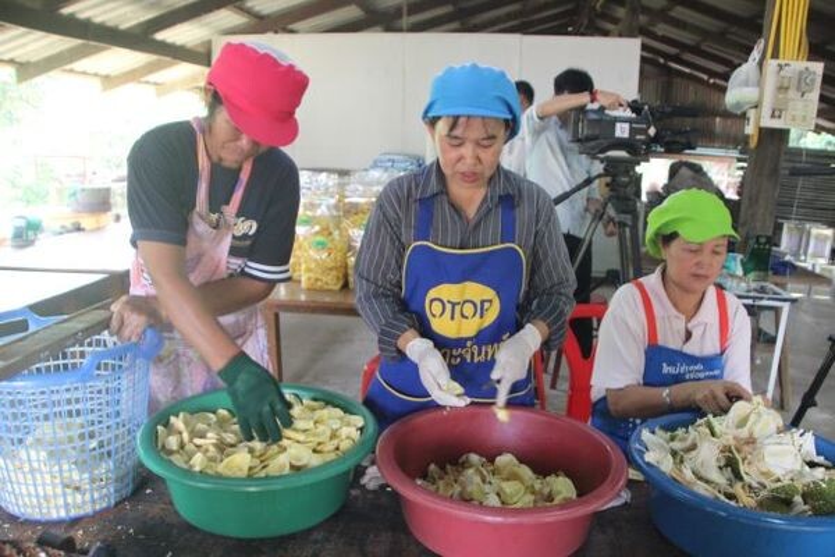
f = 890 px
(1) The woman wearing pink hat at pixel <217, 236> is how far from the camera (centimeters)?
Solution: 220.8 centimeters.
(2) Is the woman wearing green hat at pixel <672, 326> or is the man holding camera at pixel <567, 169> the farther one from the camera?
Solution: The man holding camera.
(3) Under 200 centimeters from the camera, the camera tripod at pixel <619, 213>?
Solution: No.
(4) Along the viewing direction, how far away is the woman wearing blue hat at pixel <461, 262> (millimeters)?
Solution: 2110 millimeters.
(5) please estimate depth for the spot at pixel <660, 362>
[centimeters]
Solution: 233.4 centimeters.
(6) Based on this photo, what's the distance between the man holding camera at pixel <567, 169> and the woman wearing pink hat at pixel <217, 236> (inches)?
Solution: 88.4 inches.
